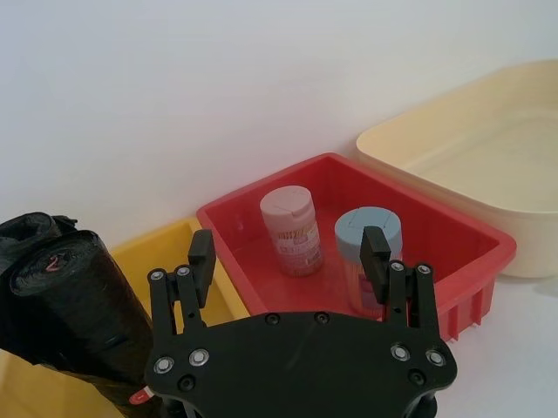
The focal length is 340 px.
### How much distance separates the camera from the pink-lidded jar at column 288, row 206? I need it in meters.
About 0.336 m

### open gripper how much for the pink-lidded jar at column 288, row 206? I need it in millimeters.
About 48 mm

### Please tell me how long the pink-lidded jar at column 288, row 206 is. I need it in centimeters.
About 9.6 cm

